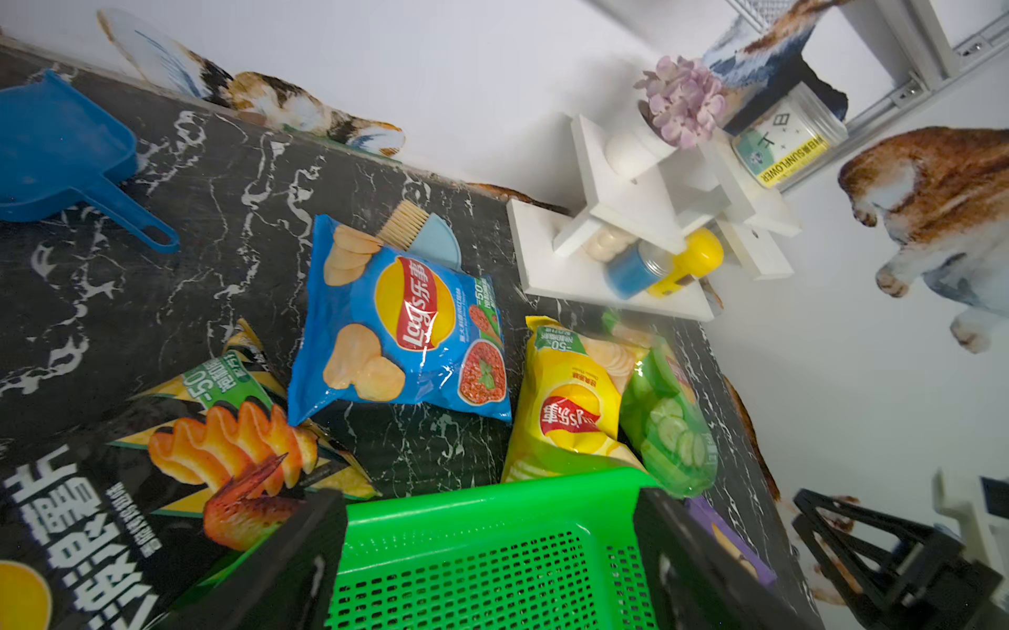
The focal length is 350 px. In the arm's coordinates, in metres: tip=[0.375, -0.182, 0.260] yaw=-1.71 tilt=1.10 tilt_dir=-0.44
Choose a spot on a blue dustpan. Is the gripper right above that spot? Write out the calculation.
Blue dustpan: pixel (82, 147)
Spot straight below the gripper: (363, 525)
Error right in the picture ≈ -0.255 m
Error up in the picture ≈ 0.251 m
Picture right, in the arm's axes = (cos(yaw), sin(yaw)) = (cos(-1.71), sin(-1.71)) = (-0.139, -0.990)
Picture up, in the arm's axes = (-sin(yaw), cos(yaw)) = (0.990, -0.139)
Move = error right × picture right + error up × picture up = -0.255 × (-0.139, -0.990) + 0.251 × (0.990, -0.139) = (0.284, 0.218) m
New position = tip + move = (0.375, -0.182) + (0.284, 0.218) = (0.659, 0.036) m
Length of the move = √(0.284² + 0.218²) = 0.358 m
Lined up (within 0.02 m)? 0.358 ≥ 0.02, so no
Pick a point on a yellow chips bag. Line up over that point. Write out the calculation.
Yellow chips bag: pixel (579, 368)
Spot straight below the gripper: (363, 525)
Error right in the picture ≈ 0.203 m
Error up in the picture ≈ 0.138 m
Picture right, in the arm's axes = (cos(yaw), sin(yaw)) = (cos(-1.71), sin(-1.71)) = (-0.139, -0.990)
Picture up, in the arm's axes = (-sin(yaw), cos(yaw)) = (0.990, -0.139)
Move = error right × picture right + error up × picture up = 0.203 × (-0.139, -0.990) + 0.138 × (0.990, -0.139) = (0.108, -0.220) m
New position = tip + move = (0.375, -0.182) + (0.108, -0.220) = (0.483, -0.402) m
Length of the move = √(0.108² + (-0.220)²) = 0.245 m
Lined up to begin with (within 0.02 m)? 0.245 ≥ 0.02, so no
